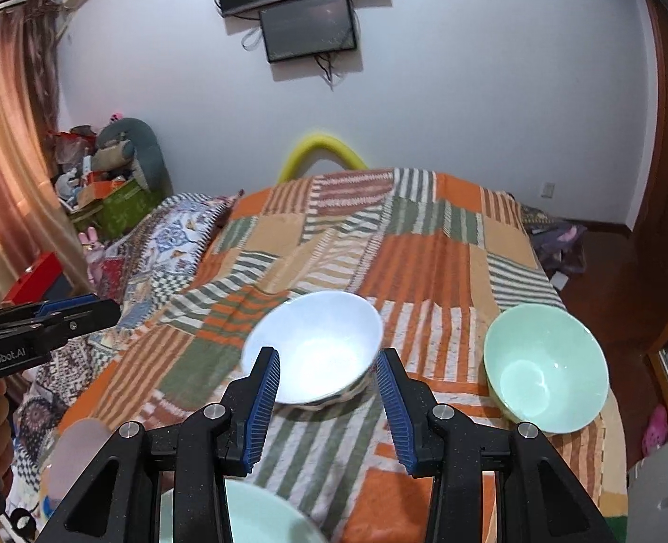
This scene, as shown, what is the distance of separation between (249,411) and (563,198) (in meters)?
1.923

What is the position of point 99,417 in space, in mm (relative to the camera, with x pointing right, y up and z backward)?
(-349, -211, -286)

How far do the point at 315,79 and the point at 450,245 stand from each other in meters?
1.105

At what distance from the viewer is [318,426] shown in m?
0.238

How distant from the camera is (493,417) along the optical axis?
218 mm

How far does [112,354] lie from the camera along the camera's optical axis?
0.507 metres

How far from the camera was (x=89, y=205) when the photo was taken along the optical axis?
1.077 metres

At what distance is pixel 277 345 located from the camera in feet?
1.031

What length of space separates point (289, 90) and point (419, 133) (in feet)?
2.123

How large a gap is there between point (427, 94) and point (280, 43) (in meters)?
0.695

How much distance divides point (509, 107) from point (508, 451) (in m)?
1.554

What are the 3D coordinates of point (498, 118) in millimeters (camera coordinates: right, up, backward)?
(805, 758, -1118)

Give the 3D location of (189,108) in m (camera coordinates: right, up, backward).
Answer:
(-0.746, 0.866, -1.223)

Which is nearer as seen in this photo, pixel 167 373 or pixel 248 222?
pixel 167 373

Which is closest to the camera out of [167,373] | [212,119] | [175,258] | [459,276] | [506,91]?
[167,373]

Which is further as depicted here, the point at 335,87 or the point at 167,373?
the point at 335,87

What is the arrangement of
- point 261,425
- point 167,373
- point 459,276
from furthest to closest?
point 459,276
point 167,373
point 261,425

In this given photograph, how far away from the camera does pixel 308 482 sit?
19.9 centimetres

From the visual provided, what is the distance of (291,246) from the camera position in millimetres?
626

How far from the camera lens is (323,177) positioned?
726 millimetres

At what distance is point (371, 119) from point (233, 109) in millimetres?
674

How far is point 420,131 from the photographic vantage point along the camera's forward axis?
1.236 meters

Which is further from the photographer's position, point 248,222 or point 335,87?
point 335,87
